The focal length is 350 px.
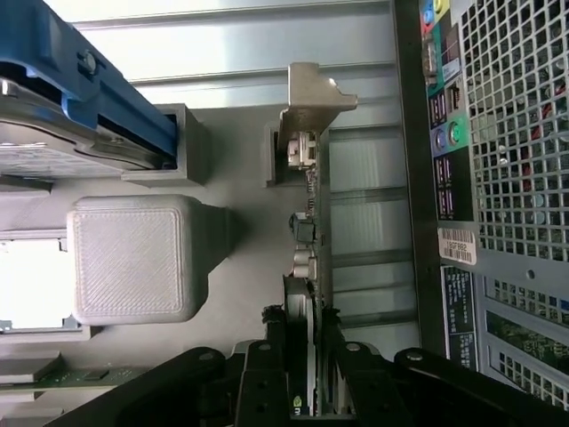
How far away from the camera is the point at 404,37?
0.680 ft

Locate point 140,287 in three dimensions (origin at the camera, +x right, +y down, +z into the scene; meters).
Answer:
(-0.031, 0.015, 0.075)

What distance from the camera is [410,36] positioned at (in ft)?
0.677

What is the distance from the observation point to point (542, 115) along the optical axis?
4.86 inches

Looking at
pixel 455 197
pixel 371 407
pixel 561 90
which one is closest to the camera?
pixel 371 407

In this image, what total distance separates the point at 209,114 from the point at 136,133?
0.095 m

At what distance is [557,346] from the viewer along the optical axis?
0.478 feet

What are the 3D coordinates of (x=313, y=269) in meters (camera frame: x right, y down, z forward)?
(0.012, 0.022, 0.147)

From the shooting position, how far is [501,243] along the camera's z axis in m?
0.152

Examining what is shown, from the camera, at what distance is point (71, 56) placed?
8.2 centimetres

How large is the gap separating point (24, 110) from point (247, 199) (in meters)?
0.141

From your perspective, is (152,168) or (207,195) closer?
(152,168)

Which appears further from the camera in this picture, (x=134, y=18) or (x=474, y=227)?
(x=134, y=18)

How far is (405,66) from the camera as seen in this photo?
0.680ft

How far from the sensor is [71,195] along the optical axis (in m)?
0.213

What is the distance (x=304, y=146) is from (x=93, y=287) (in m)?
0.091

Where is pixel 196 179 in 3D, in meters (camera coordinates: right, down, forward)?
(-0.047, -0.021, 0.190)

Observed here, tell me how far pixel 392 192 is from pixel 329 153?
0.154ft

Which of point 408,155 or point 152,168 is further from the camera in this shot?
point 408,155

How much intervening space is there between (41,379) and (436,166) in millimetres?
258

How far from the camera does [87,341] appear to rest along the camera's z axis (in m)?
0.215

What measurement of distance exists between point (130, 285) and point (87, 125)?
4.8 centimetres

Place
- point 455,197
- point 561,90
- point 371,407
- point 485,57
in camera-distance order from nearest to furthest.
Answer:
1. point 371,407
2. point 561,90
3. point 485,57
4. point 455,197
